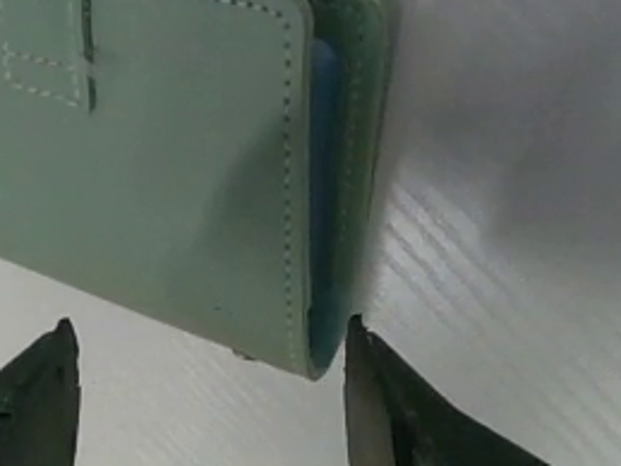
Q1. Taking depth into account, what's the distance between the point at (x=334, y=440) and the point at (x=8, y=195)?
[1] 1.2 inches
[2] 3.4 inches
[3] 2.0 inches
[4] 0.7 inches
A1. 2

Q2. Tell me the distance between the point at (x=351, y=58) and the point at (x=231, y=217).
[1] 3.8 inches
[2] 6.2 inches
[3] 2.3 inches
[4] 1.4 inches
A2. 4

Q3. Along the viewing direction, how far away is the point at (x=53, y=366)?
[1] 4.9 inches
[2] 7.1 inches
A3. 1

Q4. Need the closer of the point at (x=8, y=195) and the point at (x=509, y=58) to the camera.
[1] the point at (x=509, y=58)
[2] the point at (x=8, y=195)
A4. 1

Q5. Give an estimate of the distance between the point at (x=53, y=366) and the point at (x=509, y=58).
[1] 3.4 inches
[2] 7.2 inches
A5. 1

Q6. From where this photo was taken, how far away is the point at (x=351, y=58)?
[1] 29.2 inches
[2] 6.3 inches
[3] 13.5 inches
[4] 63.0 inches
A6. 2

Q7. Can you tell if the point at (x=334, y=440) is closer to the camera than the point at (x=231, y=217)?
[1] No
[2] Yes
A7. 1

